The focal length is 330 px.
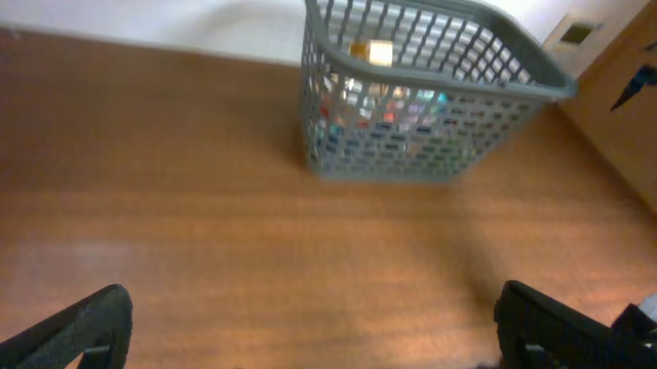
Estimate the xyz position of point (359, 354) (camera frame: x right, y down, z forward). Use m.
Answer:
(0.042, 0.234, 0.461)

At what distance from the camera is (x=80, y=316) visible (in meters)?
0.071

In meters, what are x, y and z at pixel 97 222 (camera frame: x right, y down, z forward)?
(-0.336, 0.054, 0.478)

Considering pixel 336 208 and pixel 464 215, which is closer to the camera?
pixel 336 208

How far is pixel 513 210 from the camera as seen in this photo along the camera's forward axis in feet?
2.365

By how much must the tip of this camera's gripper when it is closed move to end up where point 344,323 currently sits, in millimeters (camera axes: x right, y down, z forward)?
(23, 166, 386)

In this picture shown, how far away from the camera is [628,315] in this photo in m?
0.452

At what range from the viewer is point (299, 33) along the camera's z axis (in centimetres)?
79.1

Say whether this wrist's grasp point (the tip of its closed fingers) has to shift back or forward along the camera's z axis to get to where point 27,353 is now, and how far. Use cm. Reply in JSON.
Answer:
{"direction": "back", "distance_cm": 3.6}

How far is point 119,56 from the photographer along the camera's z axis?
2.310 ft

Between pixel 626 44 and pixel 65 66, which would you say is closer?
pixel 65 66

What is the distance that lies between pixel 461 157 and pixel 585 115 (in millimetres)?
734

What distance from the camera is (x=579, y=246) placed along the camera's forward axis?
706 millimetres

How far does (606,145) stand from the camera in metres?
0.990

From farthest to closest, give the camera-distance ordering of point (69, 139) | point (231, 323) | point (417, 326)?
1. point (69, 139)
2. point (417, 326)
3. point (231, 323)

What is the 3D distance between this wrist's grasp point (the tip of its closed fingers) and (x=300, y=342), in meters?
0.399

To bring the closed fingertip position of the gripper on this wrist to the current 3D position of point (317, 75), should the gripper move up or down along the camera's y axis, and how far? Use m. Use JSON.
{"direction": "up", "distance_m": 0.196}

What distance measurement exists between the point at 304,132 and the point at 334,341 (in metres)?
0.386

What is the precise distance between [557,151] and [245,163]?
848 millimetres

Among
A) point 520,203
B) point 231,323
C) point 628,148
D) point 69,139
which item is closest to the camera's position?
point 231,323

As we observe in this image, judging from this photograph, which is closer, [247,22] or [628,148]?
[247,22]

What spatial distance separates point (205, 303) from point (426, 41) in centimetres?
65.1

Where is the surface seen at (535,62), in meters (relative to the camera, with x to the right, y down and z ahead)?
(0.368, -0.221, 0.590)

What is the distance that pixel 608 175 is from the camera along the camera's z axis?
0.909 meters

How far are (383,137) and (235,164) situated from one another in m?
0.270

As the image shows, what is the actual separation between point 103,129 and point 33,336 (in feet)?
2.077

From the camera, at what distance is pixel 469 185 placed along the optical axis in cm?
73.7
